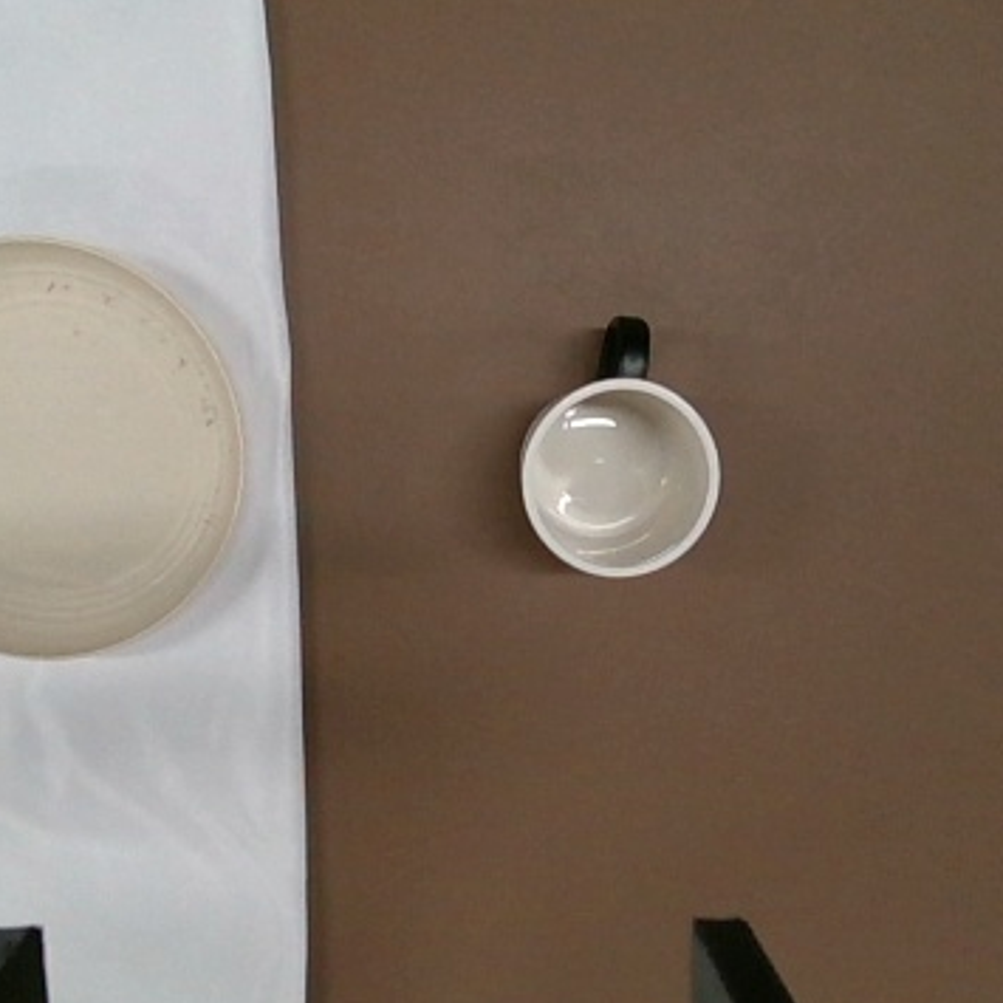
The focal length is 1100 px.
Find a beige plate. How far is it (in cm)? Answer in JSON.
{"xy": [29, 419], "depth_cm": 60.0}
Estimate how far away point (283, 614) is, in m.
0.621
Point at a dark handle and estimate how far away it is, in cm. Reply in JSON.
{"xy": [625, 340], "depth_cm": 55.8}
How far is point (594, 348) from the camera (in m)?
0.601
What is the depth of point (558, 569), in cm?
62.1
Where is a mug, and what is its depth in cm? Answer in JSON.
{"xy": [620, 456], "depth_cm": 60.3}
